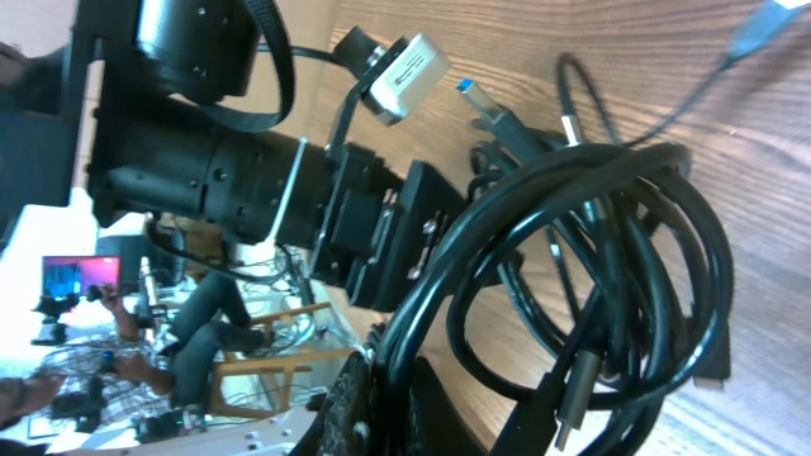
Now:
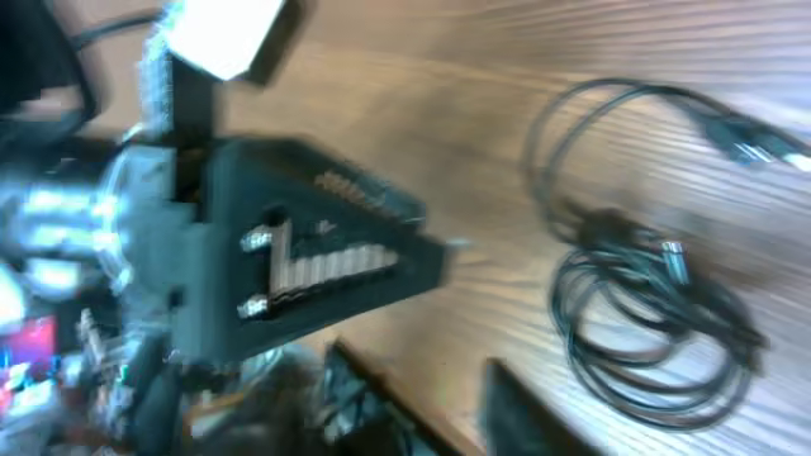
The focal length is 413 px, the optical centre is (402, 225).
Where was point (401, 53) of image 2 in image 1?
[494, 64]
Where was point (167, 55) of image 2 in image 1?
moved
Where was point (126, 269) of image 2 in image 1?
moved
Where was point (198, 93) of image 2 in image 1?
moved
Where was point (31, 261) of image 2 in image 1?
moved
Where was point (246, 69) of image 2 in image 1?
moved
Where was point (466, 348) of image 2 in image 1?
[510, 353]
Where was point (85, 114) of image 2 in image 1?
moved
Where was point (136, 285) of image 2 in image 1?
moved
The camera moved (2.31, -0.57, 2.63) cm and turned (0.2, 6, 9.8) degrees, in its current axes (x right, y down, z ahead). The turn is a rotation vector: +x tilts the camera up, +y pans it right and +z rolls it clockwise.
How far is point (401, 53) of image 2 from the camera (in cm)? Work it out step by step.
In image 1: (494, 64)
Lens distortion: small
Without the rotation = (494, 64) rotated by (-0.2, -6, -9.8) degrees = (422, 58)
Shift in x = 422 - 401 = 21 px
Pixels from centre = 422 - 402 = 20 px
Depth = (focal length * move right - pixels from centre * move ahead) / shift = (413 * 2.31 - 20 * 2.63) / 21 = (954.03 - 52.6) / 21 = 901.43 / 21 = 42.9 cm
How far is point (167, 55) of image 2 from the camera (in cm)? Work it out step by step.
In image 1: it moved, so can't triangulate
Depth by eye ~ 13.7 cm
